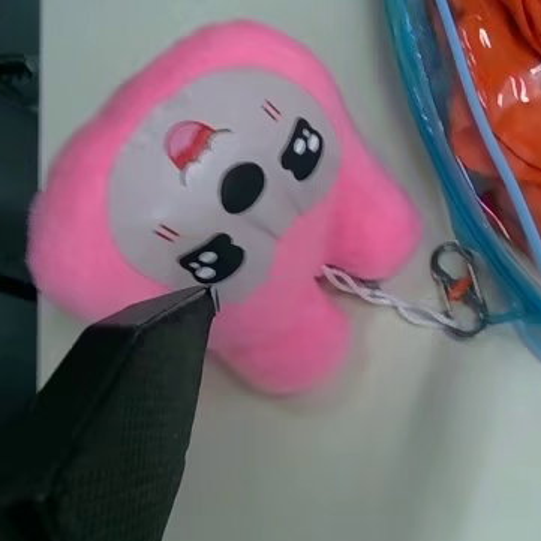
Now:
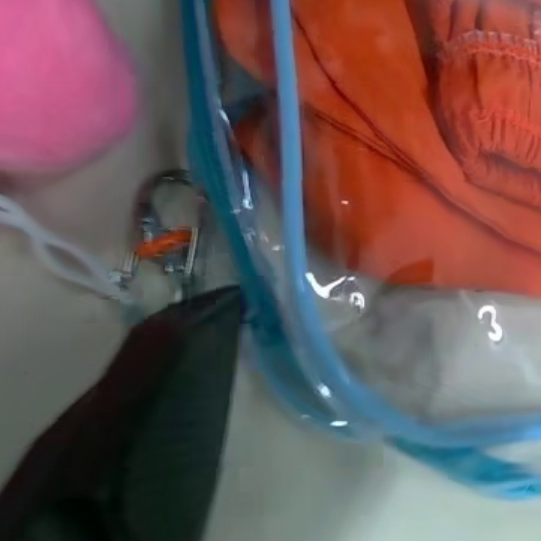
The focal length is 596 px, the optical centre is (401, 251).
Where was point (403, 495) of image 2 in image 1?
out of view
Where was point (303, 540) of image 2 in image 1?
out of view
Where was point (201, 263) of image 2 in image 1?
[475, 300]
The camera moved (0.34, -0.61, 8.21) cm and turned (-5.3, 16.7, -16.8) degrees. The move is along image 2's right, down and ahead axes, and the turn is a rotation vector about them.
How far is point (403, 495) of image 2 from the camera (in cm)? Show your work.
Same point in image 1: out of view, so can't triangulate
Depth ≈ 14.2 cm
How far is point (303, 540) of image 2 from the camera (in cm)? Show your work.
Same point in image 1: out of view, so can't triangulate
Depth ≈ 13.0 cm
